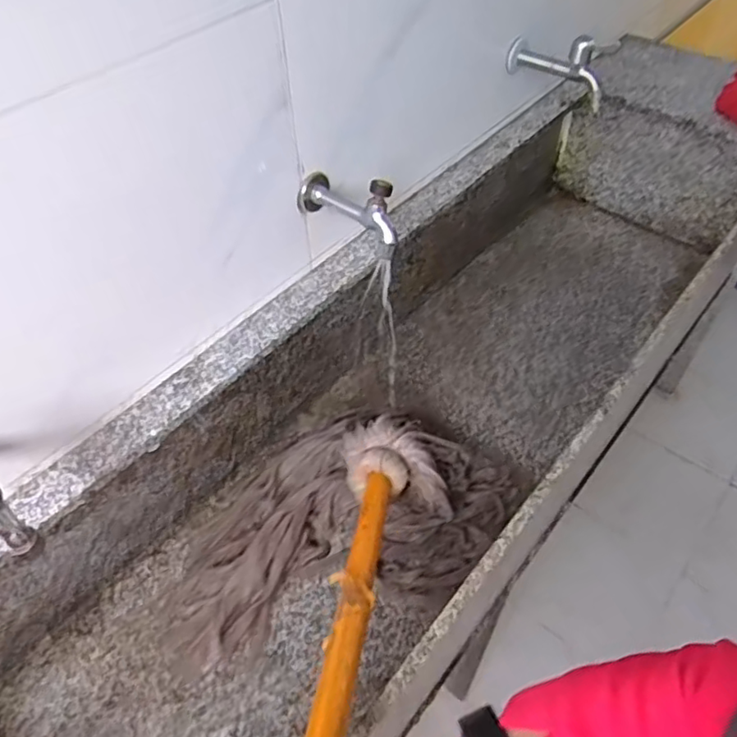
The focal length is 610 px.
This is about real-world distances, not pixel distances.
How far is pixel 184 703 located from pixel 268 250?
0.51 metres

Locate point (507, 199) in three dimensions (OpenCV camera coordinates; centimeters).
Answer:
(25.7, -31.3, 113.2)

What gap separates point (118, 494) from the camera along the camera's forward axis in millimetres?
678

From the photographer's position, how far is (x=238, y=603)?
2.281ft

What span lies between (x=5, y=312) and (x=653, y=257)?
102.3 cm

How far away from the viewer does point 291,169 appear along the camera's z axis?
0.67 meters

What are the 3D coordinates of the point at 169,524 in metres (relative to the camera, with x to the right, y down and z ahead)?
(-0.261, 0.205, 0.787)

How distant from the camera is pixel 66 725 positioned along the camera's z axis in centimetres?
63.6

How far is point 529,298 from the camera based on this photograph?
1.05 metres

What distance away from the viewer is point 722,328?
1.96m

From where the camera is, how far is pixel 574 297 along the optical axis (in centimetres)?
105.0

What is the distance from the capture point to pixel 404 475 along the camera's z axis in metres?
0.69

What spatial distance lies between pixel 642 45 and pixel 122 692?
4.483 feet

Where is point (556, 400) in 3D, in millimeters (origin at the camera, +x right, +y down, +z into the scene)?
(281, 48, 908)

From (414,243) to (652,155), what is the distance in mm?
490

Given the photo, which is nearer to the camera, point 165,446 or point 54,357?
point 54,357

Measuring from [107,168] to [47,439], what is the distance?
0.27 metres

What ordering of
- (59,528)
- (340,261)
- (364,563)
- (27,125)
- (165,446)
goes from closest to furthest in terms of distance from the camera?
(27,125) < (364,563) < (59,528) < (165,446) < (340,261)

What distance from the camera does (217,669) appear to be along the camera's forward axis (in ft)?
2.19

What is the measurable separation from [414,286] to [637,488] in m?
0.84

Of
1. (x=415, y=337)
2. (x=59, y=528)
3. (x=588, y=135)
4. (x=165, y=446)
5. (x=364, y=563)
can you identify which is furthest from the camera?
(x=588, y=135)

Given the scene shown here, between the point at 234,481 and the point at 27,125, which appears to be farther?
the point at 234,481

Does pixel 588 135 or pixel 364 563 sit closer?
pixel 364 563
